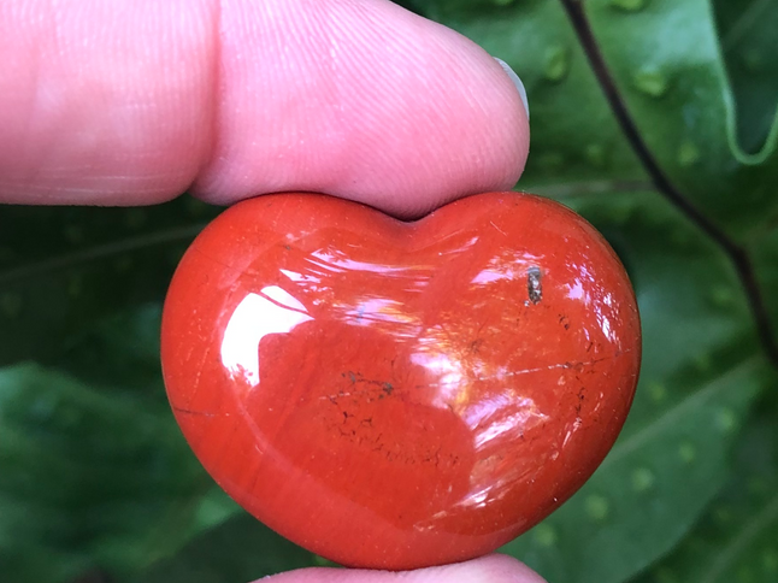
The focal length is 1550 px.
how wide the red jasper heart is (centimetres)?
3.0 cm
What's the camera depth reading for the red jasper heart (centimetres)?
9.7 cm
